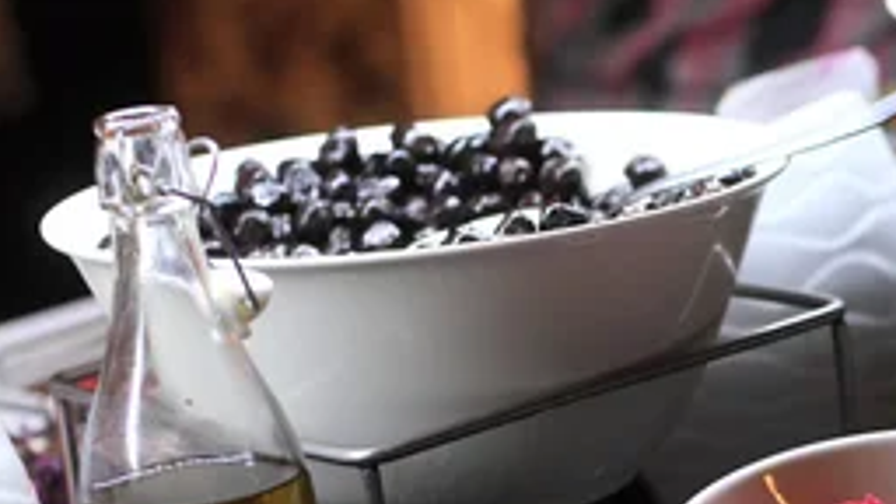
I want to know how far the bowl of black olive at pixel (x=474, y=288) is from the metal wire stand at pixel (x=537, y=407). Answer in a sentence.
It comes to 0.2 ft.
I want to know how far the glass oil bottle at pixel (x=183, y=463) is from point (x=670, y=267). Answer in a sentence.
It comes to 1.0 ft.
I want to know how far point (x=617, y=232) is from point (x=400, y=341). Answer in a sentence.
It comes to 0.3 ft.
